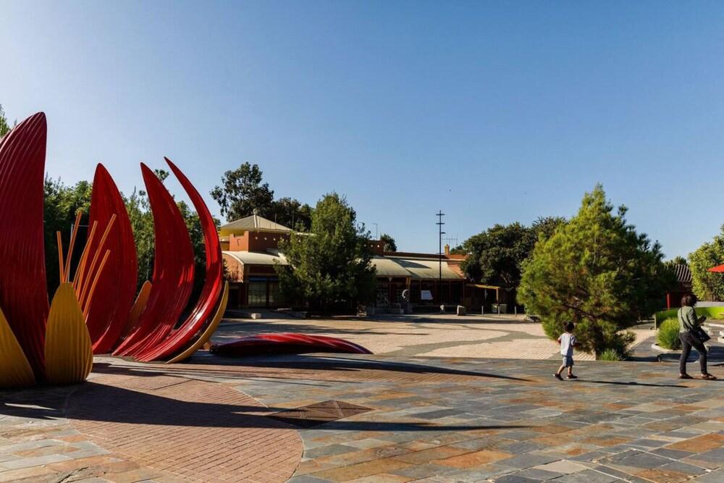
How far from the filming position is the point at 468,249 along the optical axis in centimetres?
4919

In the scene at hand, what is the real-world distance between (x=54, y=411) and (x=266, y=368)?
4601 millimetres

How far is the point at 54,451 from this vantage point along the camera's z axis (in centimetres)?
527

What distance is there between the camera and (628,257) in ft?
48.9

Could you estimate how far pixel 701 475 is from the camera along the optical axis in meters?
4.60

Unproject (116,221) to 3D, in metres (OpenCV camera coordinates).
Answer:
(-5.10, -0.42, 12.36)

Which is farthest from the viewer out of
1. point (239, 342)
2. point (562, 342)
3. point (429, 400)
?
point (239, 342)

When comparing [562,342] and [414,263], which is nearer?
[562,342]

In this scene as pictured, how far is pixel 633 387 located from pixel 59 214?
25.7m

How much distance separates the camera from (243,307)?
40.2 m

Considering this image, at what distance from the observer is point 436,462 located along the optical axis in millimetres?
5027

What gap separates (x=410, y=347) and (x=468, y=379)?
8.07 m

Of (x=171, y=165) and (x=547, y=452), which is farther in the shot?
(x=171, y=165)

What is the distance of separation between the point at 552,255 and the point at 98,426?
12.1m

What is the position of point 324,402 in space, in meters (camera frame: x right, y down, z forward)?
(-0.50, 2.14, 7.92)

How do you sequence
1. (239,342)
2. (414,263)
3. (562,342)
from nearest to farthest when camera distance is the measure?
(562,342), (239,342), (414,263)

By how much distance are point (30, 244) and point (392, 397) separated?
5.77m

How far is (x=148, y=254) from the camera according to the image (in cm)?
3044

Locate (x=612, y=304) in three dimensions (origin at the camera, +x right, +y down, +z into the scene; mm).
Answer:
(6071, 1524, 14383)

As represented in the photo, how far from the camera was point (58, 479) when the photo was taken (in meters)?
4.43

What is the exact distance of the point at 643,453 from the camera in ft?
17.3

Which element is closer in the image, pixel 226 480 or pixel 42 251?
pixel 226 480

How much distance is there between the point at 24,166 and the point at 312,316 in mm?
28060
